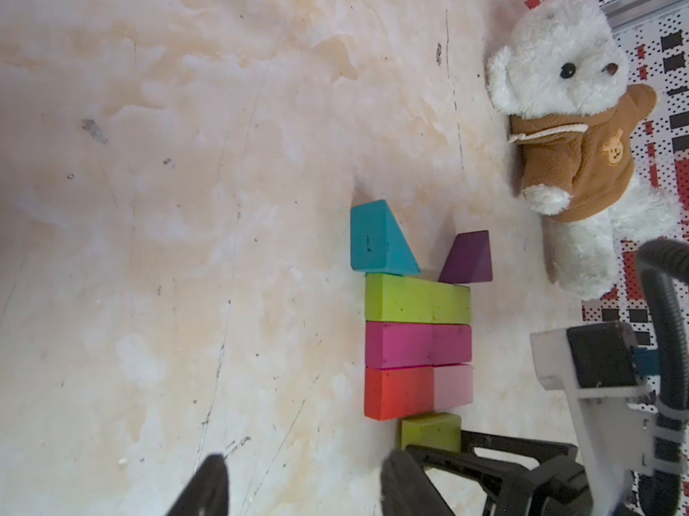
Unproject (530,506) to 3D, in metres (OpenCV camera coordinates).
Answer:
(0.091, 0.116, 0.210)

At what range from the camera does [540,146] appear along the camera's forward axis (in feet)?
1.522

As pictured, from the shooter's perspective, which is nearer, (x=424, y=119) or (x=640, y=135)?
(x=424, y=119)

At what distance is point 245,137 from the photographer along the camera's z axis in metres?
0.209

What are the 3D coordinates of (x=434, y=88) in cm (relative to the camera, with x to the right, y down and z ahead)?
(7.8, -14.2, 36.1)

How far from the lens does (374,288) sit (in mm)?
268

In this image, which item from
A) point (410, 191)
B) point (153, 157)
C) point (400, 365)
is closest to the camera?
point (153, 157)

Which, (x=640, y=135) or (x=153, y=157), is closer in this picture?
(x=153, y=157)

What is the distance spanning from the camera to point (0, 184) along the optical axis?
0.130 m

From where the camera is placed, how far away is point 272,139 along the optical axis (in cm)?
22.3

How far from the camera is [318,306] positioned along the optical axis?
9.49 inches

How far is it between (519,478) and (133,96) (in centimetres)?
26.2

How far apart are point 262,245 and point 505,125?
1.215ft

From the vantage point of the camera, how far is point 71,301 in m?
0.145

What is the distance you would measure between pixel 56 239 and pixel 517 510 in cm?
24.1

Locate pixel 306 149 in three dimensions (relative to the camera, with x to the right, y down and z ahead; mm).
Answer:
(-24, -63, 242)

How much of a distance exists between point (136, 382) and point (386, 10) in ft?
1.001

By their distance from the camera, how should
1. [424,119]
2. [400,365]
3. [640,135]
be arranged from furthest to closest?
1. [640,135]
2. [424,119]
3. [400,365]

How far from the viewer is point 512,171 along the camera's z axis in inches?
18.81

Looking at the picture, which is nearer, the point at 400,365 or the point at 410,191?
the point at 400,365

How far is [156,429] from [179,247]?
0.076 m

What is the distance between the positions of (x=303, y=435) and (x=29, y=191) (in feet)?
0.576

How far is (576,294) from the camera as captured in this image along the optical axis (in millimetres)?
517
